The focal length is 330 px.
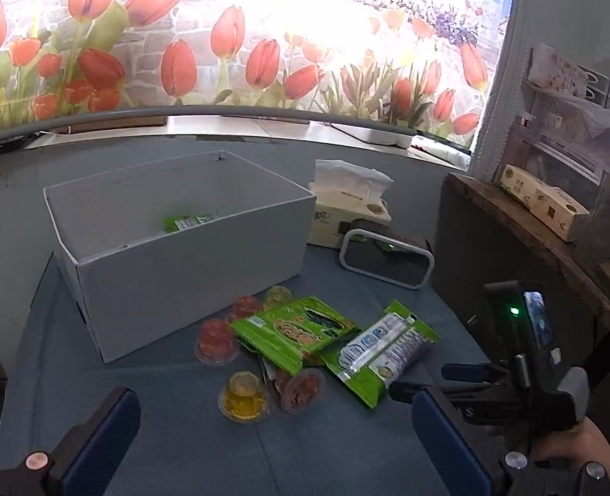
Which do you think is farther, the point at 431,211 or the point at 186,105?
the point at 431,211

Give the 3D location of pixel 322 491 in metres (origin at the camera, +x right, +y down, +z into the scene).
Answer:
(0.018, 0.192, 0.213)

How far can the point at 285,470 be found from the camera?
22.4 cm

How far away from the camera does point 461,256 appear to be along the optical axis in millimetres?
999

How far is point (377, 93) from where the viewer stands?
64.3cm

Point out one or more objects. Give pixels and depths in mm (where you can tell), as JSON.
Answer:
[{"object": "green packet", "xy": [188, 222]}, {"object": "cluttered wooden shelf", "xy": [553, 243], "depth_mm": 553}, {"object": "white box", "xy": [176, 266], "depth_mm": 288}, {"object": "yellow cup", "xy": [243, 395], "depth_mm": 249}, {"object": "red cup", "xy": [303, 389], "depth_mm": 274}]

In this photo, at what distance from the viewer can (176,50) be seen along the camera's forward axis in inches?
17.43

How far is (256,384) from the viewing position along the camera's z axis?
26.2cm

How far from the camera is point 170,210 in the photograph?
481 mm

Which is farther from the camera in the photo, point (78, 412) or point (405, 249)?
point (405, 249)

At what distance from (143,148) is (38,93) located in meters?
0.229

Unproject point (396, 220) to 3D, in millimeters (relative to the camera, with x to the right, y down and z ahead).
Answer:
(231, -74, 819)

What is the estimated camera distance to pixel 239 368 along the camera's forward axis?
30.6cm

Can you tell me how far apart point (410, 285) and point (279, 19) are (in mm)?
497

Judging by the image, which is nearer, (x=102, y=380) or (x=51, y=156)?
(x=102, y=380)

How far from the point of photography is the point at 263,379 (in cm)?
29.9

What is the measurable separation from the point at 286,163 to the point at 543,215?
61.7cm

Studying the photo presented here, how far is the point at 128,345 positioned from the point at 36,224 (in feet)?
1.462
